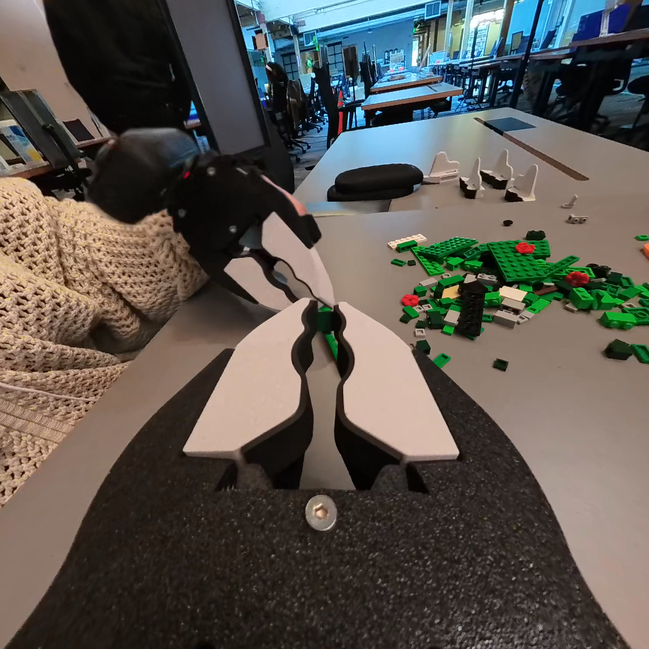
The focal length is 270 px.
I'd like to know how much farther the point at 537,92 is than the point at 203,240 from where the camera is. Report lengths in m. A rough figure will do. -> That's about 3.36 m.
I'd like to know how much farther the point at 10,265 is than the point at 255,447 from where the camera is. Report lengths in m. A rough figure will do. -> That's about 0.16 m.
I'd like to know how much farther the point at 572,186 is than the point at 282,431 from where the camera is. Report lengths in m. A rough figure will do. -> That's about 0.42 m.
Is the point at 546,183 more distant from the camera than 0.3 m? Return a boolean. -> True
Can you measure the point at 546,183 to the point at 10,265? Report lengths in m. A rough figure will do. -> My estimate is 0.77 m.
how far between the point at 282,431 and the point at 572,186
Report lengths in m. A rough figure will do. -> About 0.67 m, straight-line.
